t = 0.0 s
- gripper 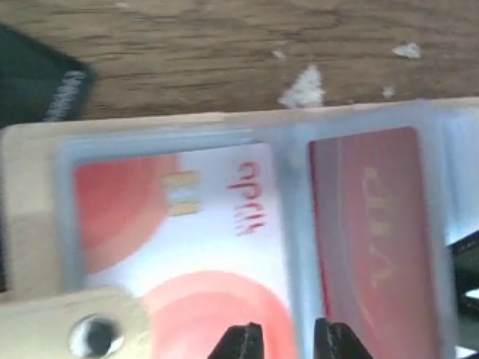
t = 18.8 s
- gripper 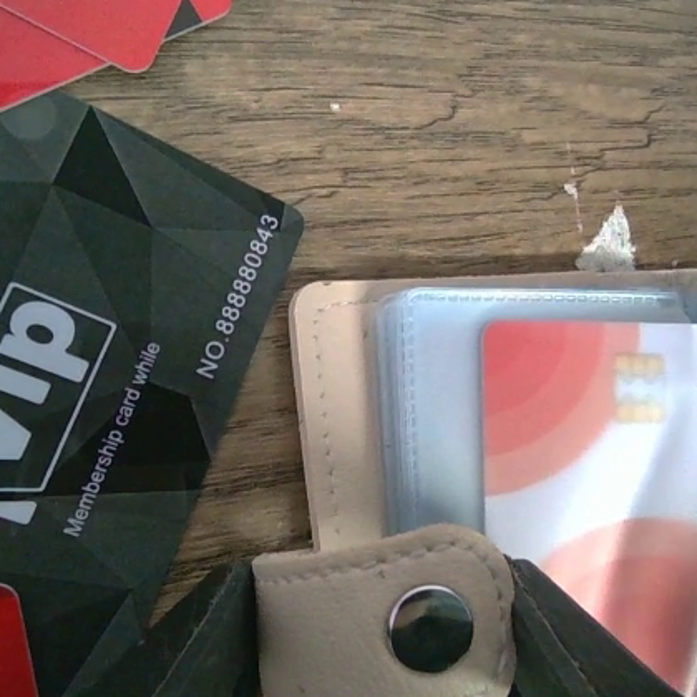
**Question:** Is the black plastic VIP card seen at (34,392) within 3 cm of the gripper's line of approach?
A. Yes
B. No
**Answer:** B.

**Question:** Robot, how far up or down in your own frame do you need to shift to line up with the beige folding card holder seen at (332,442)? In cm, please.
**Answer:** up 1.9 cm

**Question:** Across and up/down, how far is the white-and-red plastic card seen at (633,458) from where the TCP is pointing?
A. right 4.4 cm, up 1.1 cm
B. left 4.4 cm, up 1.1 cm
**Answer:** A.

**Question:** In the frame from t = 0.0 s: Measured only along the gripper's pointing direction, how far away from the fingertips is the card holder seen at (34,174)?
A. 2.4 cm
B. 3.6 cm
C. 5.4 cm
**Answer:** C.

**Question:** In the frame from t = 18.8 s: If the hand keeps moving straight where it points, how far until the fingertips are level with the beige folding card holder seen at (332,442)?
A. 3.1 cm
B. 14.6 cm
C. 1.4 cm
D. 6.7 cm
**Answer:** C.

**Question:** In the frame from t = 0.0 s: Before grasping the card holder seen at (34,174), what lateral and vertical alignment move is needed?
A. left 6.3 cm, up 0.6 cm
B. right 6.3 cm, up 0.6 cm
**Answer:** A.

